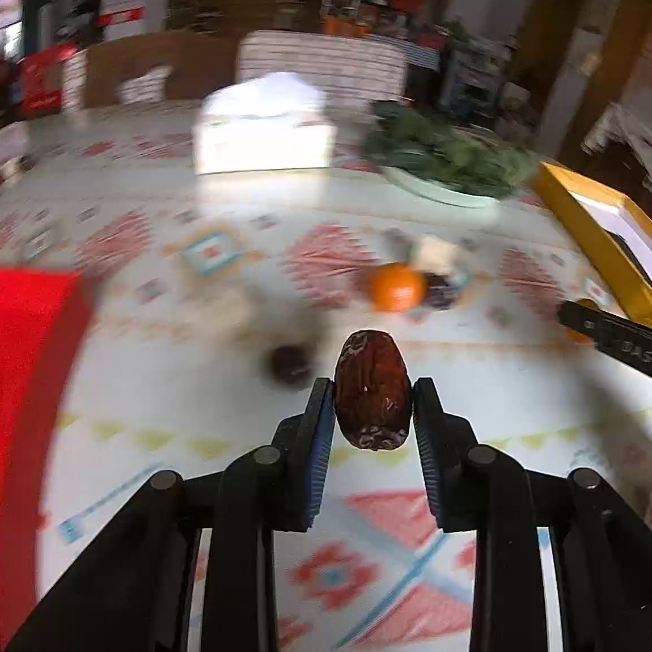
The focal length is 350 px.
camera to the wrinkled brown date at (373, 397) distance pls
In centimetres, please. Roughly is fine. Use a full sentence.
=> The wrinkled brown date at (373, 397) appears at a camera distance of 11 centimetres.
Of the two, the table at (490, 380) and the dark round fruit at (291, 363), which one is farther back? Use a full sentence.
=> In this photo, of the table at (490, 380) and the dark round fruit at (291, 363), the more distant one is the table.
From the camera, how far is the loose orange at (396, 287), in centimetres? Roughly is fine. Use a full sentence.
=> The distance between the lens and the loose orange at (396, 287) is 22 centimetres.
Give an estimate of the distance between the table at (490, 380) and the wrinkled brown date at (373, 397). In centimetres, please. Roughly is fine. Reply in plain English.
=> Straight-line distance, the table at (490, 380) to the wrinkled brown date at (373, 397): 13 centimetres.
